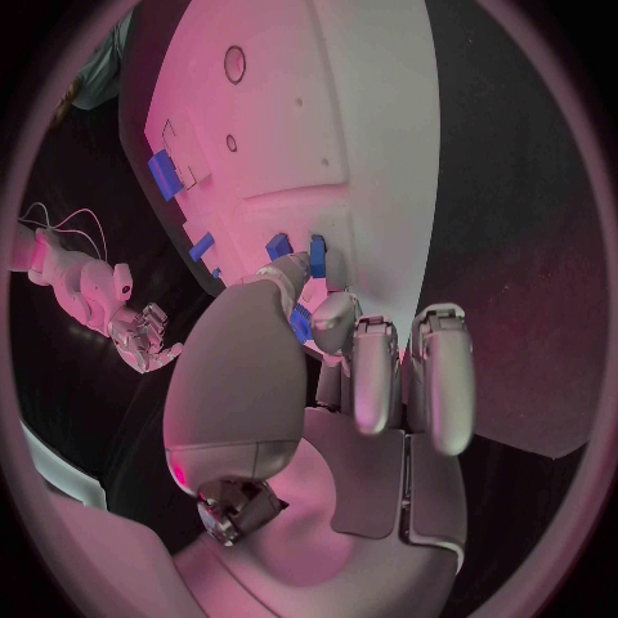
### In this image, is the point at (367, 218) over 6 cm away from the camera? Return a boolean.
true

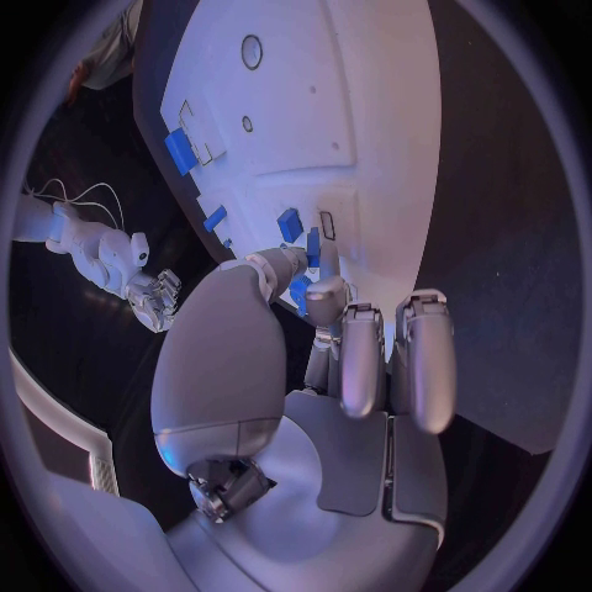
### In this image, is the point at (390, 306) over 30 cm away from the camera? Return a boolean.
false

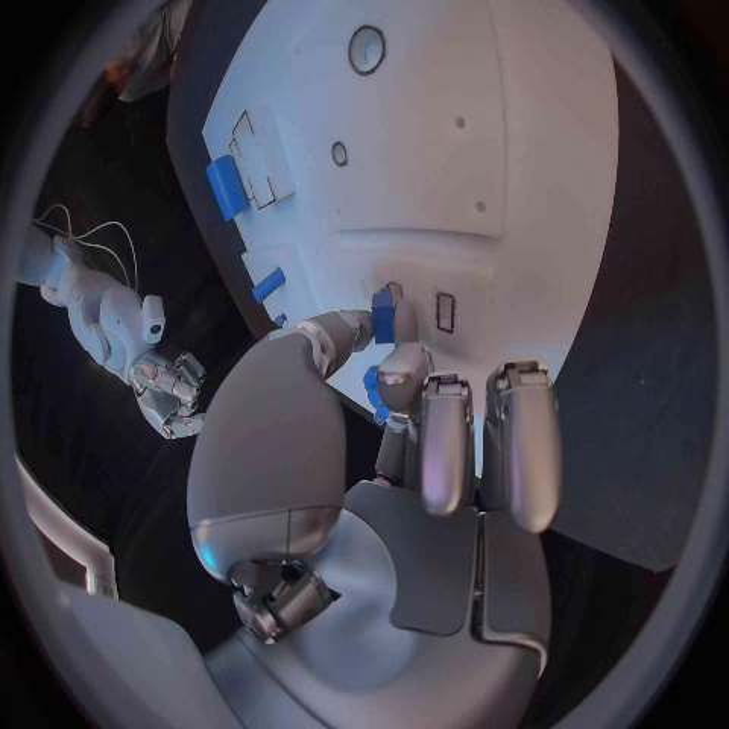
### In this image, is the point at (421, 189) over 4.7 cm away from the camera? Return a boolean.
true

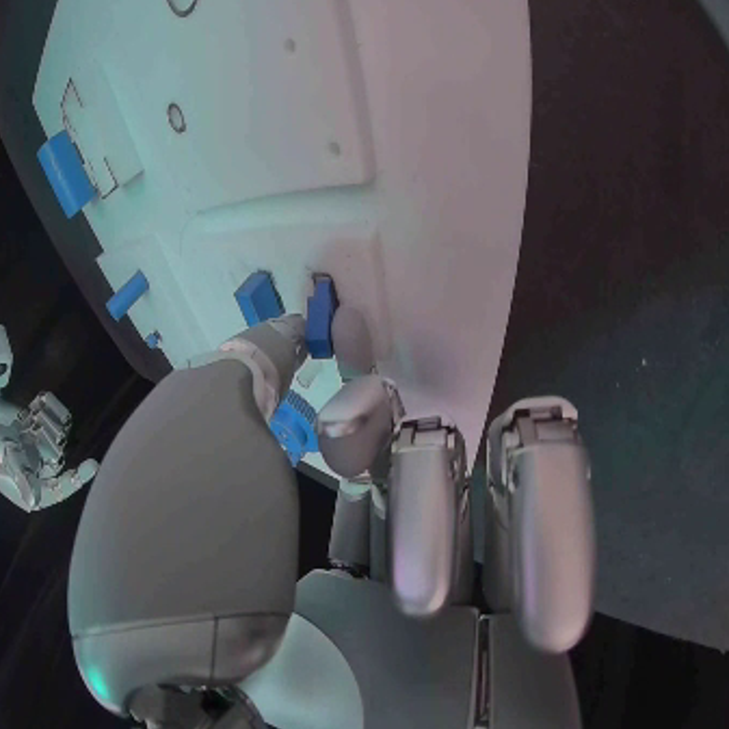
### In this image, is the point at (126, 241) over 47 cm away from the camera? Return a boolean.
false

